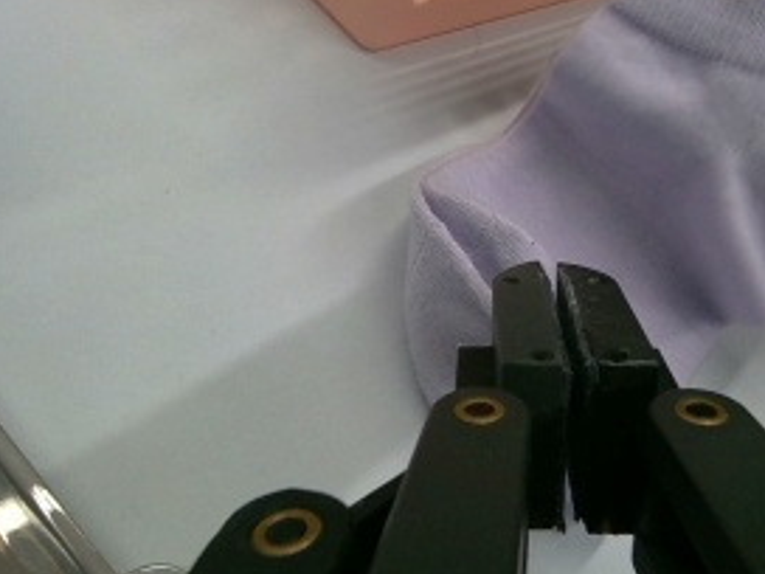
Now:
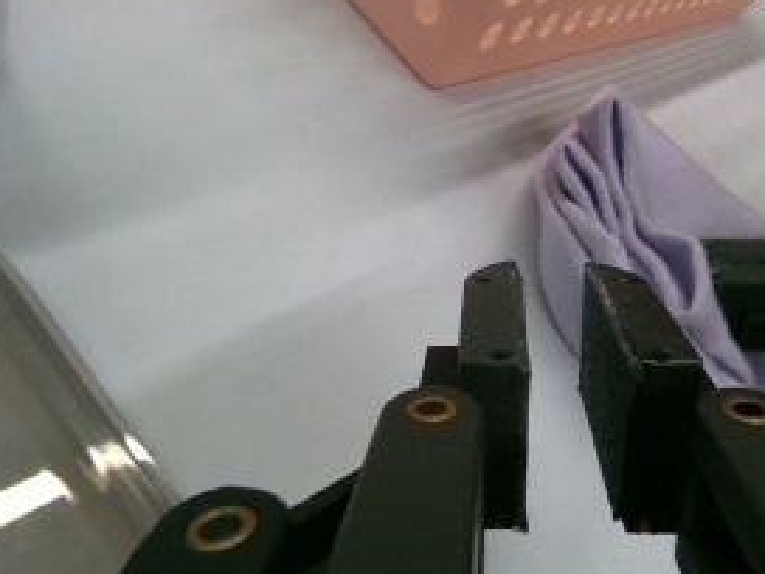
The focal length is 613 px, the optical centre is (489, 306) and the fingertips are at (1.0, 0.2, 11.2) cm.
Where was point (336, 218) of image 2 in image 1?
[259, 193]
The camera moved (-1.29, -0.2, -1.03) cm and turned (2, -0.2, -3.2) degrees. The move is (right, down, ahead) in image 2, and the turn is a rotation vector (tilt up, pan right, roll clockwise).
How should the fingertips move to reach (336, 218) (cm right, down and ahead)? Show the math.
Same point in image 1: (259, 193)
Lens distortion: small
With the camera's turn undone = (259, 193) rotated by (-2, 0.2, 3.2) degrees = (269, 203)
Disparity in x = 269 − 336 = -67 px
Pixels from centre = 269 − 489 = -220 px
Depth = (focal length × move right − pixels from centre × move ahead) / disparity = (613 × (-1.29) − (-220) × (-1.03)) / (-67) = (-790.77 − 226.6) / (-67) = -1017.37 / (-67) = 15.2 cm
Right of the camera = (x − centre x) × depth / focal length = (336 − 489) × 15.2 / 613 = -3.8 cm
Down from the camera = (y − centre y) × depth / focal length = (218 − 306) × 15.2 / 613 = -2.2 cm
Offset = (right, down, depth) − fingertips = (-3.8, -2.2, 15.2) − (1.0, 0.2, 11.2) = (-4.8, -2.4, 4.0) cm
Would closing now pinch that exact spot? no
